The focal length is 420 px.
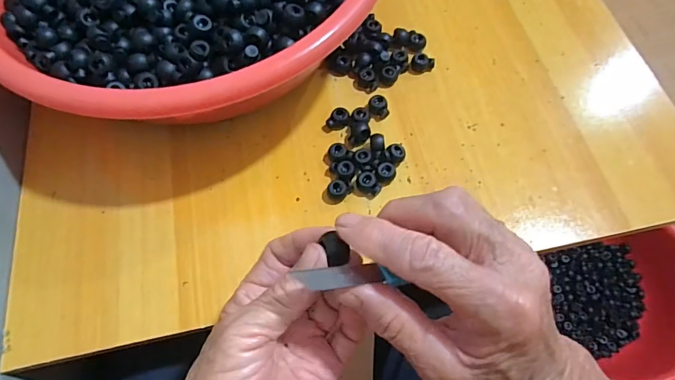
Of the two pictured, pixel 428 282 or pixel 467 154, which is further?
pixel 467 154

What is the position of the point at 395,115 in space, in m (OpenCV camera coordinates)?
(0.054, -0.069, 0.397)

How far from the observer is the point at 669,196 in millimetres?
361

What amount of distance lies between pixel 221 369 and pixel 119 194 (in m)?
0.241

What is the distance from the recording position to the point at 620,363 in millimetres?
766

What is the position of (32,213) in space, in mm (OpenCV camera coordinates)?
(-264, 20, 366)

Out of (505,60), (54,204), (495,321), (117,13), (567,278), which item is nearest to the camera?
(495,321)

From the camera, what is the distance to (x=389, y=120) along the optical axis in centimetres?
39.5

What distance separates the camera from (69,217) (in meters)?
0.362

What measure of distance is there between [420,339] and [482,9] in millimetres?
381

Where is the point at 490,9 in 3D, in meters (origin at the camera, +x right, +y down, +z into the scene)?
(0.162, -0.191, 0.448)

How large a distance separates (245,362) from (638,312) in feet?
2.752

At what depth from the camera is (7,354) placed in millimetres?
319

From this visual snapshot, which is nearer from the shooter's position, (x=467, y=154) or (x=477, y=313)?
(x=477, y=313)

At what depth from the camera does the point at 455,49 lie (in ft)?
1.400

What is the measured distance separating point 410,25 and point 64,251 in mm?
388

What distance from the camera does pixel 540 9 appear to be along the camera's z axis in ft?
1.480

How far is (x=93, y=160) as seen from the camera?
38.8 centimetres

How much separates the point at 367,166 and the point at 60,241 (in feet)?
0.865

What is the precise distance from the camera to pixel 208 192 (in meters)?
0.370

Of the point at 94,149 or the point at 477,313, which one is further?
the point at 94,149

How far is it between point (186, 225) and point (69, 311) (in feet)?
0.354

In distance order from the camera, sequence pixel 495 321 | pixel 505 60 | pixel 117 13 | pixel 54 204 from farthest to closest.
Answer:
1. pixel 505 60
2. pixel 54 204
3. pixel 117 13
4. pixel 495 321
